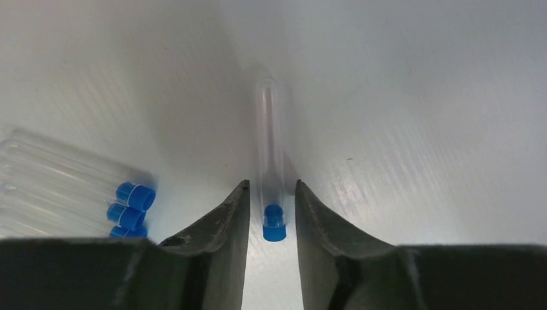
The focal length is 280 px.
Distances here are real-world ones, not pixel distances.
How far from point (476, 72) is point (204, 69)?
0.436 feet

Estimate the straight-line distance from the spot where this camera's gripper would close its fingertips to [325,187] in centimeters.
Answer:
2.8

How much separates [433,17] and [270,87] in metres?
0.083

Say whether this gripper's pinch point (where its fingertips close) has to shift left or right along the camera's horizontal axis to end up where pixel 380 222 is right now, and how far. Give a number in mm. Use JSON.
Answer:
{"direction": "right", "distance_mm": 59}

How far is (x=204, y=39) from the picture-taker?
13.6cm

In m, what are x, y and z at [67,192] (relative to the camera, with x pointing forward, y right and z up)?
(0.157, -0.119, -0.021)

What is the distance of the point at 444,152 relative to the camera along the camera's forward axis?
0.468 ft

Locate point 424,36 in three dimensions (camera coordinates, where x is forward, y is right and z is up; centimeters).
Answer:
(13.1, 7.0, 5.6)

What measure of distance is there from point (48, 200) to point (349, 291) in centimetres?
18.1

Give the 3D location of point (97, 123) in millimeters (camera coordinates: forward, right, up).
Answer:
(148, -96, 17)

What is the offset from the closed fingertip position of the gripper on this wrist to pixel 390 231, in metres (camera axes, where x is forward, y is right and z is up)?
(0.005, 0.065, -0.026)

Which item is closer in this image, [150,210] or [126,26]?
[126,26]

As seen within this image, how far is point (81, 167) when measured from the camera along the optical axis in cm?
15.3

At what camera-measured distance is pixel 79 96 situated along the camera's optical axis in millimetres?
145

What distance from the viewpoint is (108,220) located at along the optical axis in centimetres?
15.9

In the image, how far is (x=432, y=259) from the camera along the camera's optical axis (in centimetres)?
3.3

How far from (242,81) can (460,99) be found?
10.8cm

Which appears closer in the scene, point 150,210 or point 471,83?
point 471,83

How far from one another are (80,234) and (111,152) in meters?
0.056

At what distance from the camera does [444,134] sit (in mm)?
141

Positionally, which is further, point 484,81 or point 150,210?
point 150,210

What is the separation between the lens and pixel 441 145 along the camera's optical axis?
142 millimetres

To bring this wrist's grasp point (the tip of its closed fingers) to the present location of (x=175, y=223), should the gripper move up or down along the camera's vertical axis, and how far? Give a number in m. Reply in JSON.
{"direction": "down", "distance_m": 0.022}

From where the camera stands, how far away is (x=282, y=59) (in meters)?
0.136

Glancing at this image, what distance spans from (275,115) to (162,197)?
3.09 inches
